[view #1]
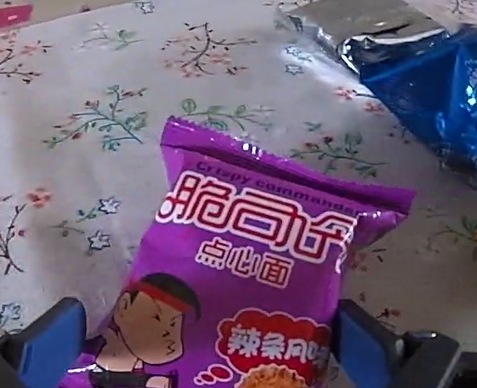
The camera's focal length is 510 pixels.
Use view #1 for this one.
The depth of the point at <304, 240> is 14.7 centimetres.
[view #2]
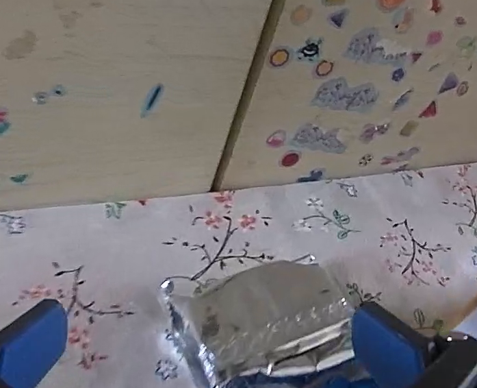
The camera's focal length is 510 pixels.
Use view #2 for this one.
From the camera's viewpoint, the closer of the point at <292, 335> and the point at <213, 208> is the point at <292, 335>.
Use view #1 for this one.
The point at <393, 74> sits 21.9 centimetres from the camera.
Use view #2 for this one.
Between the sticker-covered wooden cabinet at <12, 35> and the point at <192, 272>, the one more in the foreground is the sticker-covered wooden cabinet at <12, 35>.
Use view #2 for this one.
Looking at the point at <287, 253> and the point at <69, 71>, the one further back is the point at <287, 253>.
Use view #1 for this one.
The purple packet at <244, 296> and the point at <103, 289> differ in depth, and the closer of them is the purple packet at <244, 296>.
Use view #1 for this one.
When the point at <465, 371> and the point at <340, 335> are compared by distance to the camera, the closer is the point at <465, 371>.
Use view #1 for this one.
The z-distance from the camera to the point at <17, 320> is 16.6 centimetres.
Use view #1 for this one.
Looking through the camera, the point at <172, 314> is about 13.5 centimetres away.
